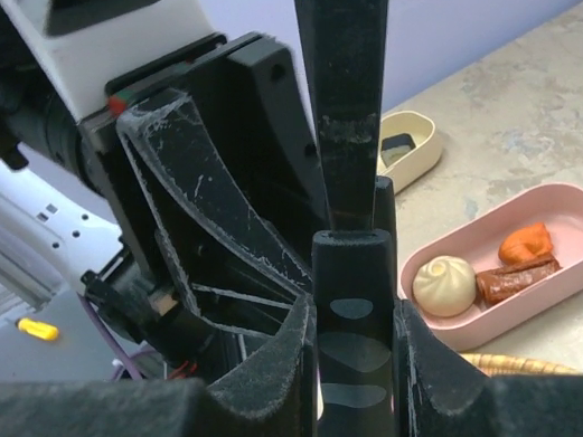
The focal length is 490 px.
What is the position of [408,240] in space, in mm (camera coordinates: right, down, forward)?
(130, 25, 523)

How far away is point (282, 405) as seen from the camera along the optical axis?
0.070 meters

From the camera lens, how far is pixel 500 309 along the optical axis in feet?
1.197

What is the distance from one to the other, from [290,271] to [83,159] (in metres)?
0.099

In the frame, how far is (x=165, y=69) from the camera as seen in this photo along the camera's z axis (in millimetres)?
172

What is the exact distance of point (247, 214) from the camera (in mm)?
169

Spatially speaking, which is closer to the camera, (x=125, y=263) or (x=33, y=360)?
(x=125, y=263)

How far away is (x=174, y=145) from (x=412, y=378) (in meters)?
0.102

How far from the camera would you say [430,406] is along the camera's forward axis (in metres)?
0.065

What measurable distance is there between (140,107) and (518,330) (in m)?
0.354

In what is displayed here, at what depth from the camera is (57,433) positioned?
0.034m

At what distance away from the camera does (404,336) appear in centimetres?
10.1

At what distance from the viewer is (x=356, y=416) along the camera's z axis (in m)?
0.134

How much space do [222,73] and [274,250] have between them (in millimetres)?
64

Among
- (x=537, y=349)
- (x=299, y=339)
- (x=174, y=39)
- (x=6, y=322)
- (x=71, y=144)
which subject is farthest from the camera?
(x=6, y=322)

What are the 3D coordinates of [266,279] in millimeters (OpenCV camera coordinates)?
(-8, 22, 176)

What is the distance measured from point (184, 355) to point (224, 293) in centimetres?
36.1

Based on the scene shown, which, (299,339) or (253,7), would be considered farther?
(253,7)

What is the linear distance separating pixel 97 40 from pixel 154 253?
0.077 metres

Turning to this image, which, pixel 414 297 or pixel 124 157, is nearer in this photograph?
pixel 124 157

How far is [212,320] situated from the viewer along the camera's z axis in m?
0.202

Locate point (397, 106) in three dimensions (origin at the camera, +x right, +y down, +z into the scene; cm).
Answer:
(16.5, -17.3, 73.8)

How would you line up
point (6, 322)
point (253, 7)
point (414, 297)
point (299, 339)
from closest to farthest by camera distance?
point (299, 339), point (414, 297), point (253, 7), point (6, 322)
